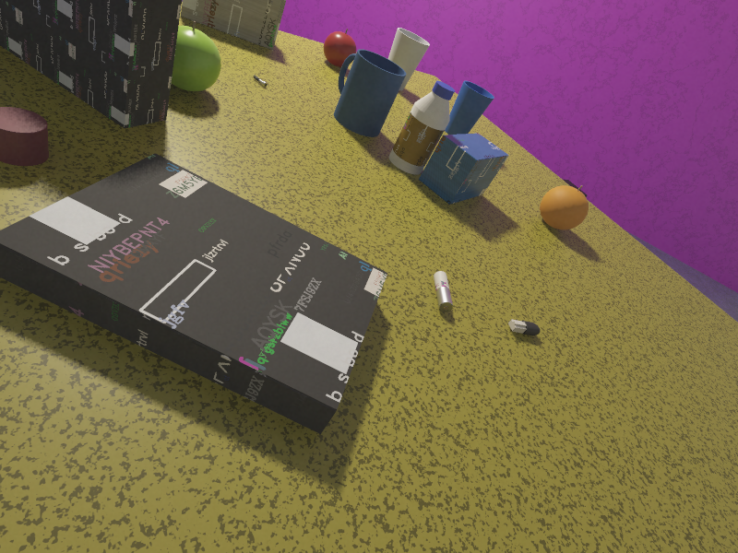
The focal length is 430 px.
Not the pixel distance, the real one: how far is the box at <462, 167> from the spot at <145, 238>? Give it in centimetres. Format: JSON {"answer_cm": 44.1}
closest to cam between the bottle at <422, 130> and the spot at <368, 348>? Format: JSON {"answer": "spot at <368, 348>"}
Which sits in front relative to the camera, the box at <462, 167> or the spot at <18, 417>? Format: JSON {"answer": "spot at <18, 417>"}
